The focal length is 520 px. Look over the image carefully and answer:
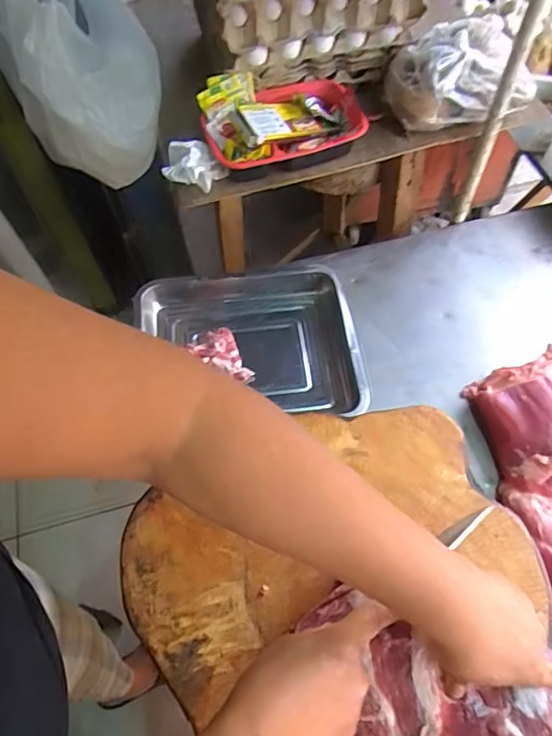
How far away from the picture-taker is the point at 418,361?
0.737 m

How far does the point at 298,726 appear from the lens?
0.311 metres

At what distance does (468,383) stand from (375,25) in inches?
20.88

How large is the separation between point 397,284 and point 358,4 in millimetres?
389

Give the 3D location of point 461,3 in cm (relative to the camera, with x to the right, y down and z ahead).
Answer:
(34.9, -68.6, 97.7)

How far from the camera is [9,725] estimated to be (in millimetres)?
357

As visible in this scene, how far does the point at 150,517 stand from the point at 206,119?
53.1 cm

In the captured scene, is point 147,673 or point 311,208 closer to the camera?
point 147,673

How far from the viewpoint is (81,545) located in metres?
1.267

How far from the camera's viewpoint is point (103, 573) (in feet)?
4.084

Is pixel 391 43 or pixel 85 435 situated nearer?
pixel 85 435

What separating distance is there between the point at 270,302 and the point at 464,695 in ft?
1.805

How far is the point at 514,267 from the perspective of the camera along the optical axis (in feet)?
2.713

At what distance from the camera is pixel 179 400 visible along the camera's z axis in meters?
0.266

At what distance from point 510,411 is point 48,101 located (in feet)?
2.375

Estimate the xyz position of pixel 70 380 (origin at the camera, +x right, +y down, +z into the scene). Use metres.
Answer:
(-0.089, 0.005, 0.224)

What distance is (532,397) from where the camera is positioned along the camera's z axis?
0.661 m

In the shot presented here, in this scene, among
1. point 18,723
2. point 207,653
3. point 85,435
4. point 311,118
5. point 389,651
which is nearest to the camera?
point 85,435

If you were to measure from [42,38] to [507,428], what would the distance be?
0.756 m

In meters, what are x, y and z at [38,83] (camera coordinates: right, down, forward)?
(-0.313, -0.375, 0.684)

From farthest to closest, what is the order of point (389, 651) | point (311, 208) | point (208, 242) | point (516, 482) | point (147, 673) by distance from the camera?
1. point (208, 242)
2. point (311, 208)
3. point (147, 673)
4. point (516, 482)
5. point (389, 651)

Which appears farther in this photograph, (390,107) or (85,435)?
(390,107)

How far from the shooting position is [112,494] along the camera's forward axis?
1287 millimetres
